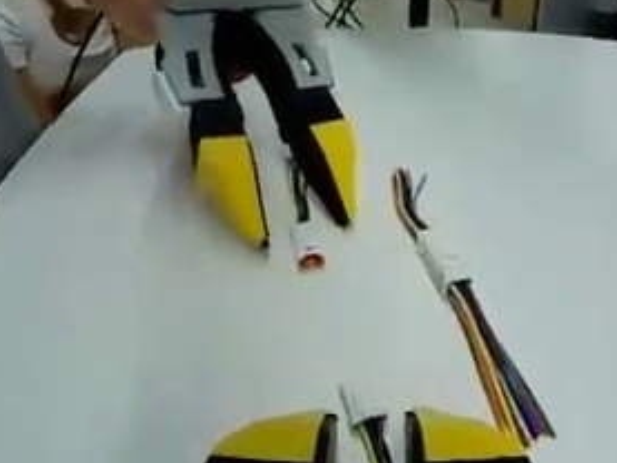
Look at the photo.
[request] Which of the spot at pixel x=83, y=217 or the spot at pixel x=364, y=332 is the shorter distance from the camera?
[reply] The spot at pixel x=364, y=332
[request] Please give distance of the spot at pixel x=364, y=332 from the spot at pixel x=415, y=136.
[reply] 17.4 centimetres
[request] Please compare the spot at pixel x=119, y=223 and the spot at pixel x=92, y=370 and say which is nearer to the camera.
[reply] The spot at pixel x=92, y=370
